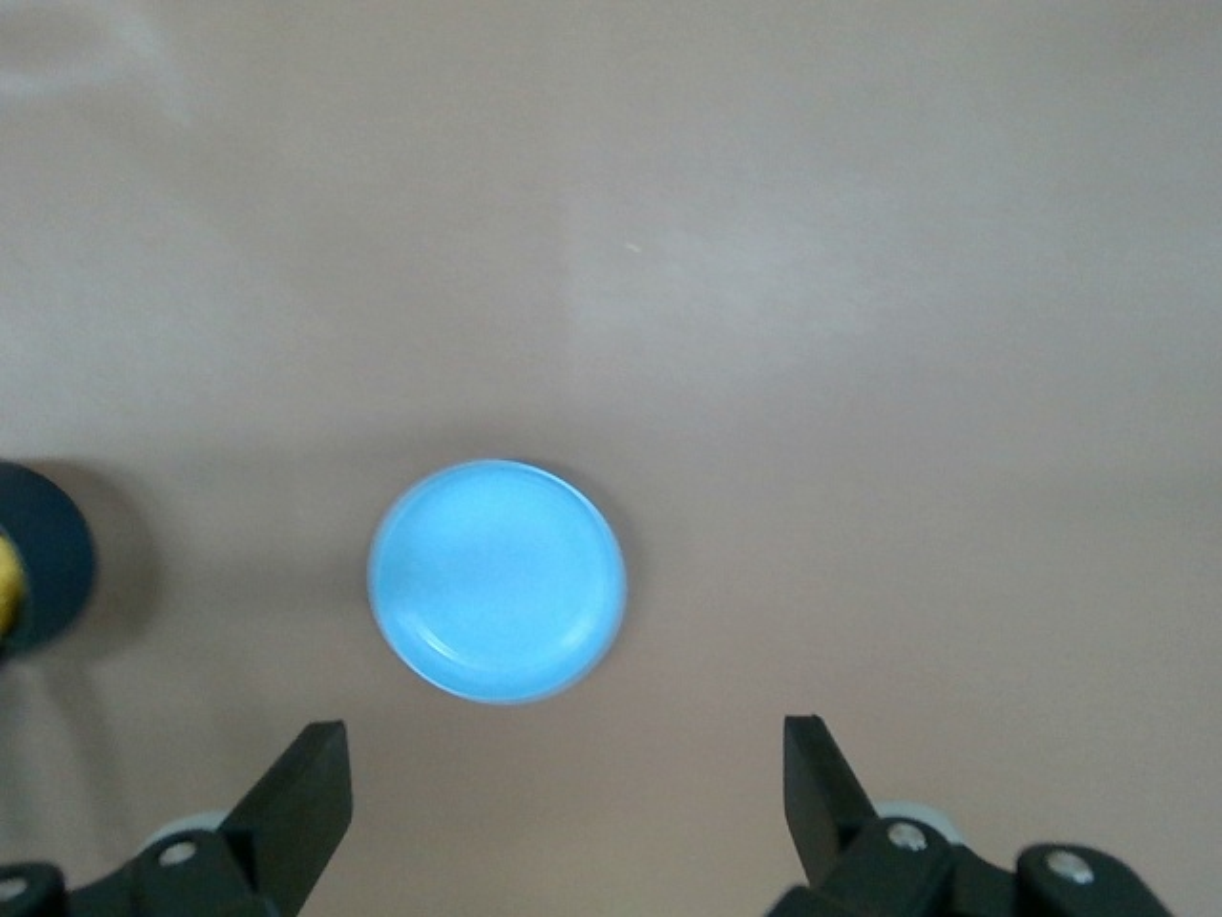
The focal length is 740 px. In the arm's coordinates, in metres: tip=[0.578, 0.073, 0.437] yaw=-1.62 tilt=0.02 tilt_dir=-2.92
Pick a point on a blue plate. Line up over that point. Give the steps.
Blue plate: pixel (499, 583)
Where the gripper would land: (593, 461)
Error right in the picture ~ -0.077 m
Error up in the picture ~ -0.098 m
Picture right, in the arm's axes = (cos(yaw), sin(yaw)) = (cos(-1.62), sin(-1.62)) = (-0.049, -0.999)
Picture up, in the arm's axes = (-sin(yaw), cos(yaw)) = (0.999, -0.049)
Move = error right * picture right + error up * picture up = -0.077 * (-0.049, -0.999) + (-0.098) * (0.999, -0.049) = (-0.094, 0.082) m
Target = tip + move = (0.578, 0.073) + (-0.094, 0.082) = (0.484, 0.155) m
Distance to move = sqrt((-0.094)**2 + 0.082**2) = 0.125 m
Lined up before moving (within 0.02 m)? 0.125 >= 0.02, so no
